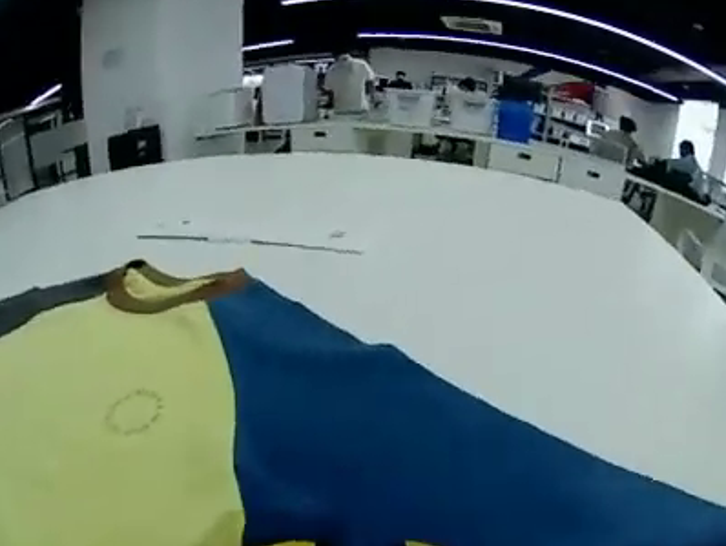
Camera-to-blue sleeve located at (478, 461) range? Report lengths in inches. 5.4 inches
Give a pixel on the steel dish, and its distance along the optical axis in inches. I don't see the steel dish anywhere in the frame.
